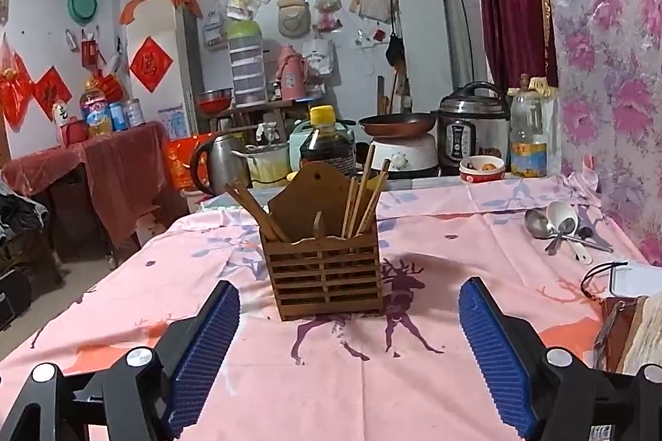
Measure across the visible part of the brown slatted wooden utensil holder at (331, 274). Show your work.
Real size: about 20.0 cm
Opposite edges: (312, 162), (326, 312)
Size in pixels = sqrt((326 - 312)^2 + (312 - 162)^2) = 151 px
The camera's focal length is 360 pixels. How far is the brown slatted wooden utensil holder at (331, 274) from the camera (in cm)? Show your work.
Depth = focal length * real size / size in pixels = 360 * 20.0 / 151 = 47.7 cm
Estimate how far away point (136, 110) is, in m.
1.993
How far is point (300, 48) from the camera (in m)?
2.503
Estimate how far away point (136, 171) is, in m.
1.897
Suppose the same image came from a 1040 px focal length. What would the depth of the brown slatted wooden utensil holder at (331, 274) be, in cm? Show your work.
Depth = focal length * real size / size in pixels = 1040 * 20.0 / 151 = 137.7 cm
